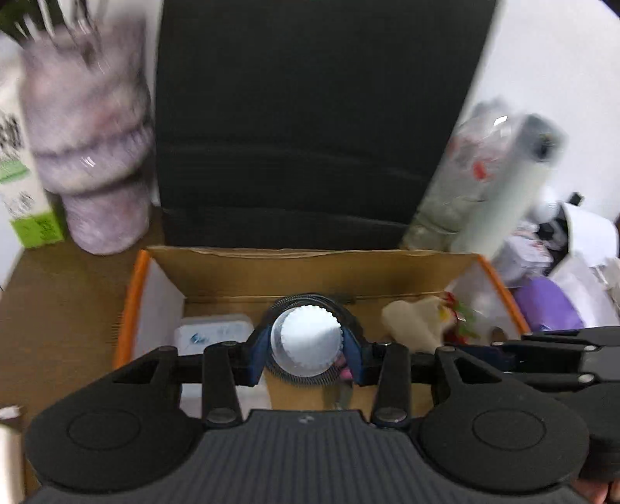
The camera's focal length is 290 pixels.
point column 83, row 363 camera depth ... 7.2 inches.
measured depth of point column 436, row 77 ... 7.0 inches.
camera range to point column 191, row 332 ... 7.4 inches.
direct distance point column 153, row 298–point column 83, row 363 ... 3.9 inches.
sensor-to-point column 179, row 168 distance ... 8.4 inches.
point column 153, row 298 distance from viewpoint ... 7.7 inches.
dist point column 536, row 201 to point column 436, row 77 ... 14.1 inches.
